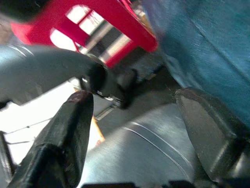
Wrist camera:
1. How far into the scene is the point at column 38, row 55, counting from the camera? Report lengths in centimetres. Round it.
26 cm
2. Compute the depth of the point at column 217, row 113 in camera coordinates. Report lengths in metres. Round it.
0.07 m
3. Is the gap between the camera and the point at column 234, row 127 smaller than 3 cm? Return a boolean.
false
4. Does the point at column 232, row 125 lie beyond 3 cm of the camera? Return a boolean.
true
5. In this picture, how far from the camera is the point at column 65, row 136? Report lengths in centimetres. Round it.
6 cm
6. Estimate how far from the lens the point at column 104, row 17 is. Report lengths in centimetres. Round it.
47 cm
